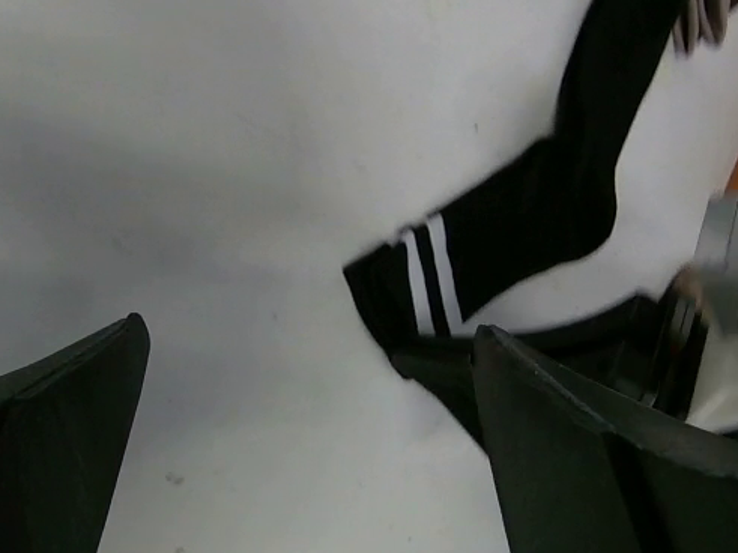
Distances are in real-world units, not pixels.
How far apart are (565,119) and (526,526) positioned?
29.0 centimetres

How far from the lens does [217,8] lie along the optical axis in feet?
0.668

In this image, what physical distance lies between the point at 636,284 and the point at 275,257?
13.07 inches

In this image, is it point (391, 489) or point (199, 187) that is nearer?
point (199, 187)

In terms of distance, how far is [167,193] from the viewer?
8.39 inches

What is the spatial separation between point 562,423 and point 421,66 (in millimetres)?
213

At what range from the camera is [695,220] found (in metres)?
0.501

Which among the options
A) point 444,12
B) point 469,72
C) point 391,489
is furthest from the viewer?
point 391,489

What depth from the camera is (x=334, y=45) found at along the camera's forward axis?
0.238 metres

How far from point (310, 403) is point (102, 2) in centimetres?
19.6

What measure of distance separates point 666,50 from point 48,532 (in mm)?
435

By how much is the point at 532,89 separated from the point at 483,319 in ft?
0.439

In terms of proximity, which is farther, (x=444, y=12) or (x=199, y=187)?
(x=444, y=12)

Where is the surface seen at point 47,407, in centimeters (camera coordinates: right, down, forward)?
(-5.4, 2.2, 9.5)

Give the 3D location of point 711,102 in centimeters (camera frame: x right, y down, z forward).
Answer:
(25.9, -13.2, 45.6)

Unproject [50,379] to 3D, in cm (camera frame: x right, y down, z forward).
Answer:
(-5.5, 1.8, 9.9)

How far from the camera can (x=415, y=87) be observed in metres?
0.272

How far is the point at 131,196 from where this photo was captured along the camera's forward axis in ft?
0.674

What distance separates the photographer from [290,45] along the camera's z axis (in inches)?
8.89

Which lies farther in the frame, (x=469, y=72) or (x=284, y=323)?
(x=469, y=72)

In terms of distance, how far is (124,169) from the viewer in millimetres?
200

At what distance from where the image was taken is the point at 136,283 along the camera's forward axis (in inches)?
8.52

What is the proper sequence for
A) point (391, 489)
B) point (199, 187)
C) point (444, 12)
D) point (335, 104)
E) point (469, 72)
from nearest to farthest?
point (199, 187)
point (335, 104)
point (444, 12)
point (469, 72)
point (391, 489)
